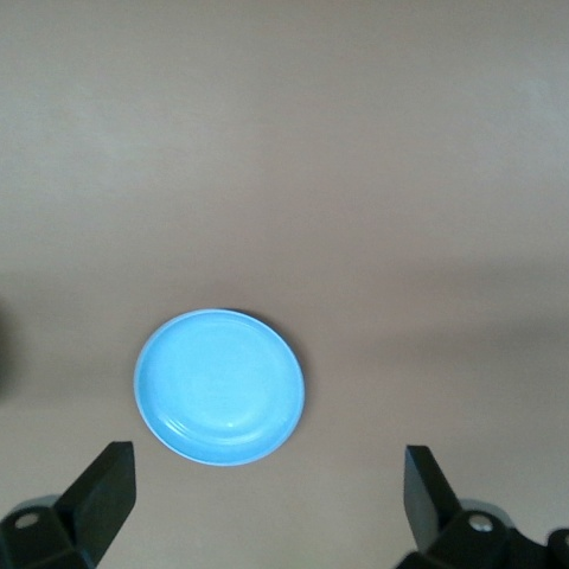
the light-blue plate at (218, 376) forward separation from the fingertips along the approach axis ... 37.9 centimeters.
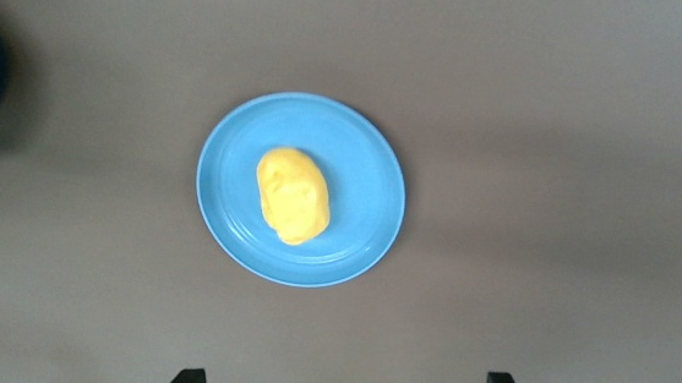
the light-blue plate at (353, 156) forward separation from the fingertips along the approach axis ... 29.0 centimeters.
